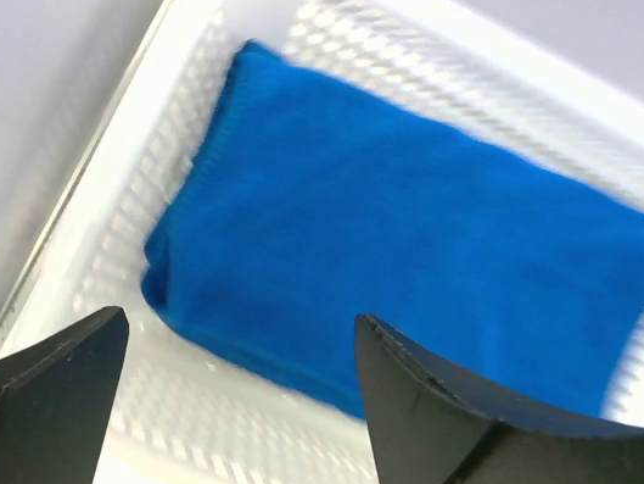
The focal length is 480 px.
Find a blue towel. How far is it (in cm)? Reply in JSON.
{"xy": [328, 206], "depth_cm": 26.9}
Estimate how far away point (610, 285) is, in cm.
28.5
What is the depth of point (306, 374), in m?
0.269
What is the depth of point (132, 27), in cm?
32.0
